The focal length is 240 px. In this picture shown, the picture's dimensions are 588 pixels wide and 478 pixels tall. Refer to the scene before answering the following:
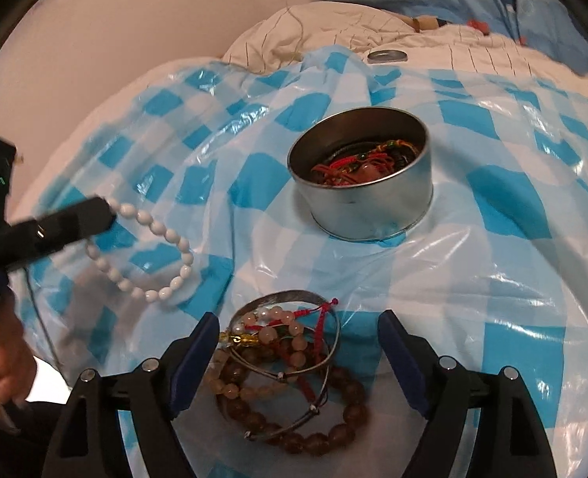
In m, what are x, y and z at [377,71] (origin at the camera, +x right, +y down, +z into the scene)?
(0.150, -0.310, 0.346)

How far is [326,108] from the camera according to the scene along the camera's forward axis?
0.233 meters

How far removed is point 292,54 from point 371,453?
804 mm

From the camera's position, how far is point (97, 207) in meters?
0.086

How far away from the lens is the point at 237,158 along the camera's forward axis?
0.217 meters

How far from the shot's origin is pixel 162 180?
0.294 meters

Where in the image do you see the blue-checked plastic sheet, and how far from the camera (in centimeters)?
(474, 304), 9.2 centimeters

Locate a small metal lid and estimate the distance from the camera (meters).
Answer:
(388, 55), 0.432 meters

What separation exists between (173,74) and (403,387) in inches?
21.44

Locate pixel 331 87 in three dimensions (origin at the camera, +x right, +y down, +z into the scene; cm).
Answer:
(4.3, -18.0, 24.2)

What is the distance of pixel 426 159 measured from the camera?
0.383 ft

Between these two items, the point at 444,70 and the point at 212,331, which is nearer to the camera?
the point at 212,331

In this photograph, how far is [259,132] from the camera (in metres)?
0.231

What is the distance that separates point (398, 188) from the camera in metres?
0.120

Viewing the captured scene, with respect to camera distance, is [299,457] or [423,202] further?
[423,202]

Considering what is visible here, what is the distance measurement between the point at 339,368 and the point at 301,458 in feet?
0.163

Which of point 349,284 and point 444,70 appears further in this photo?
point 444,70

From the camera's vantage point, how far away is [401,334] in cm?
8.3

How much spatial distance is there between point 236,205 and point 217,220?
2.0 centimetres

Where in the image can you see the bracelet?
(156, 249)

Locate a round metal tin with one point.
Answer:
(362, 182)
